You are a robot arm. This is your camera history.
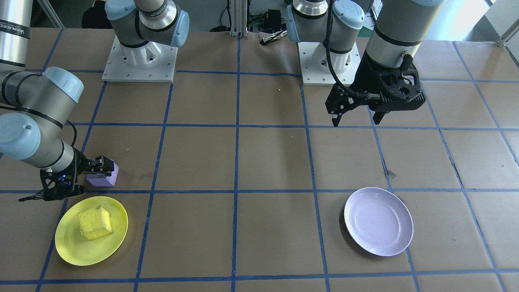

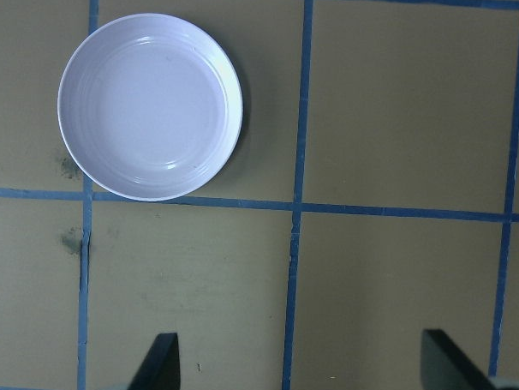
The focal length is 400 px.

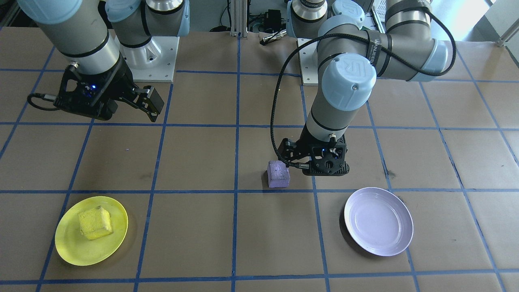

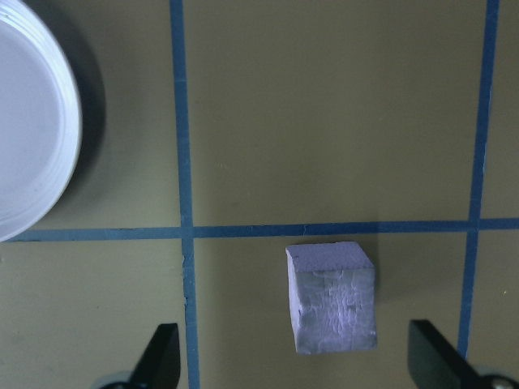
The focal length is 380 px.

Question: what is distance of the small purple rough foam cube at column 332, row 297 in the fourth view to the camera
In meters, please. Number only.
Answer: 0.261

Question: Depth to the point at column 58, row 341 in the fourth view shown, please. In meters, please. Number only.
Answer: 0.324

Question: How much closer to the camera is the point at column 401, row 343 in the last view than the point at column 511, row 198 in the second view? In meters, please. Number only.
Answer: 0.112

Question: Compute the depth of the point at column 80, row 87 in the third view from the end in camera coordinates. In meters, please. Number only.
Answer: 0.438

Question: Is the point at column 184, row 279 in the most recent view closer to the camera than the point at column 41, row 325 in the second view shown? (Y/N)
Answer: Y.

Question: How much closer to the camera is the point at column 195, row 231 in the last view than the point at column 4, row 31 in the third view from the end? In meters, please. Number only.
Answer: 0.141

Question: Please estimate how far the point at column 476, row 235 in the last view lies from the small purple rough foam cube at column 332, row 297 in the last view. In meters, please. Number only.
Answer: 0.148

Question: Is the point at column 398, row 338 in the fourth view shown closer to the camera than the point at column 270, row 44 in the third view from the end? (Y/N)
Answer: Y.

